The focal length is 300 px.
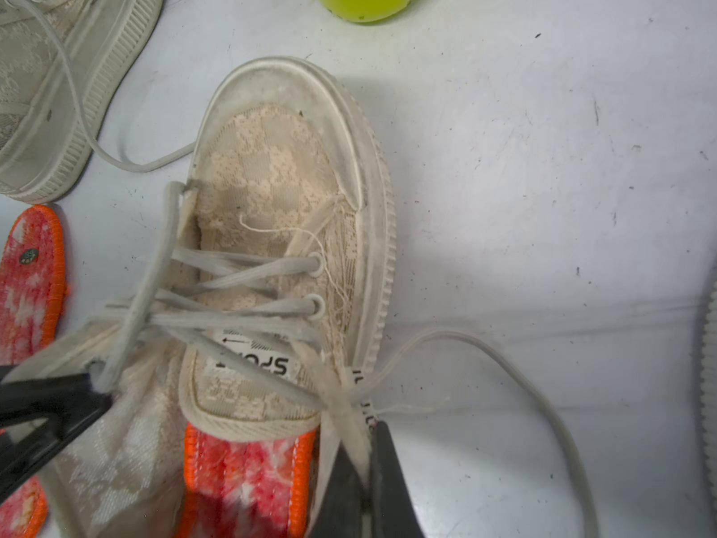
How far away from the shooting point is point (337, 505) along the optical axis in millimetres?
64

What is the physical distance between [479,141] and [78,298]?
313mm

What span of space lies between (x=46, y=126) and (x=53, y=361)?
0.768 ft

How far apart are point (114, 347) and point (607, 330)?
212 millimetres

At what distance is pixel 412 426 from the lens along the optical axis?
15.7 centimetres

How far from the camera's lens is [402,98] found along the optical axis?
0.655 ft

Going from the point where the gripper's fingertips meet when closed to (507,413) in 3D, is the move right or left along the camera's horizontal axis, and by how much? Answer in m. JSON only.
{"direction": "right", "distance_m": 0.070}

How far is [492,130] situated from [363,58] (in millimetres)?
106

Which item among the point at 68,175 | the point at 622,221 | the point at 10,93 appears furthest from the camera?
the point at 68,175

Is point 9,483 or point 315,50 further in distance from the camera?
point 315,50

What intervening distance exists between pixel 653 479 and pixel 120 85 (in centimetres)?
45.5

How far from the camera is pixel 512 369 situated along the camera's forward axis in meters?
0.149

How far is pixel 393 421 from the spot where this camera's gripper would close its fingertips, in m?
0.071

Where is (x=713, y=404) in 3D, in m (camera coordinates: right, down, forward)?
(0.146, 0.052, 0.119)

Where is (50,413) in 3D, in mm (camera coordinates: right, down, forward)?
(-103, 45, 104)

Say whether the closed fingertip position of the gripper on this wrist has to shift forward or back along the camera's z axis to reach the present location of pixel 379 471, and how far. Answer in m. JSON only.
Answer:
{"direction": "back", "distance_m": 0.023}

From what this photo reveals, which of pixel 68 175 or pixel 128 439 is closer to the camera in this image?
pixel 128 439

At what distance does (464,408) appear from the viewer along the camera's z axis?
15.2 centimetres

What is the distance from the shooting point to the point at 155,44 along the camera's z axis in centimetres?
28.7

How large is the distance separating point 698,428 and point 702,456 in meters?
0.010

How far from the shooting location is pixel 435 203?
17.8 centimetres

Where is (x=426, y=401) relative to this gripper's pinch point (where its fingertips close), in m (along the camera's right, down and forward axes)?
(0.033, 0.014, 0.062)

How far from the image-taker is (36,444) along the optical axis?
10.5 cm

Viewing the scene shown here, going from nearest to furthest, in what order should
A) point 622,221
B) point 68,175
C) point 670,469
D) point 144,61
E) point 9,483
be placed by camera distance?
point 9,483 < point 670,469 < point 622,221 < point 68,175 < point 144,61

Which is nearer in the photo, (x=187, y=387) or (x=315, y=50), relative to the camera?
(x=187, y=387)

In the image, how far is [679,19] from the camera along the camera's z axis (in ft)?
0.535

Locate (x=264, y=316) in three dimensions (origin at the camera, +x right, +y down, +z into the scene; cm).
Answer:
(-3.4, 1.6, 11.1)
